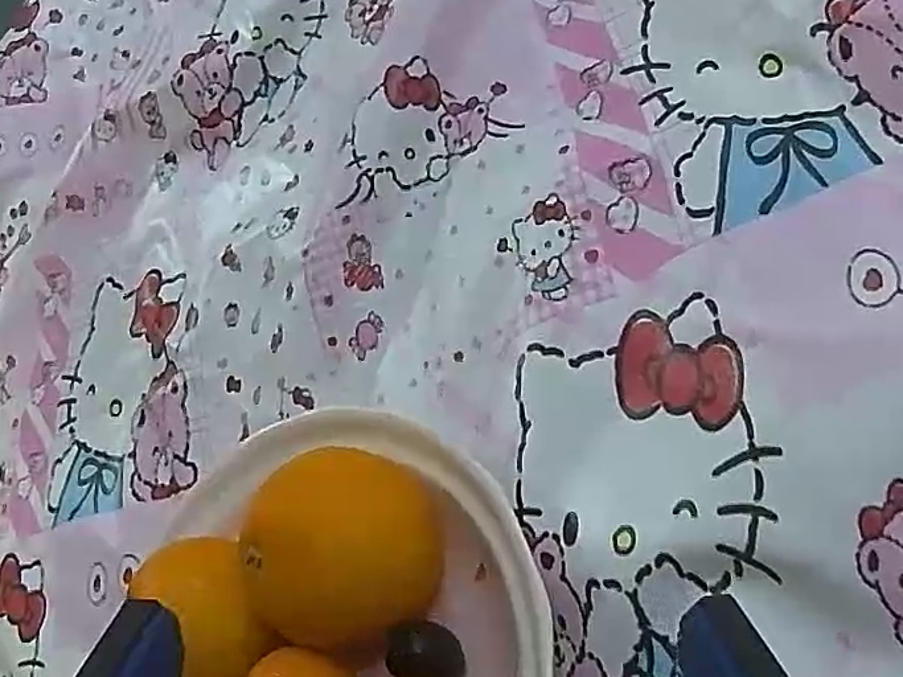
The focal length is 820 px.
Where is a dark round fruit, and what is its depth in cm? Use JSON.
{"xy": [421, 649], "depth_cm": 22.4}
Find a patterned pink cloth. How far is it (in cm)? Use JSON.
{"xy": [883, 28], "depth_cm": 19.2}
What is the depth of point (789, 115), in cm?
21.3
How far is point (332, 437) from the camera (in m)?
0.276
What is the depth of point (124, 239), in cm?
42.0
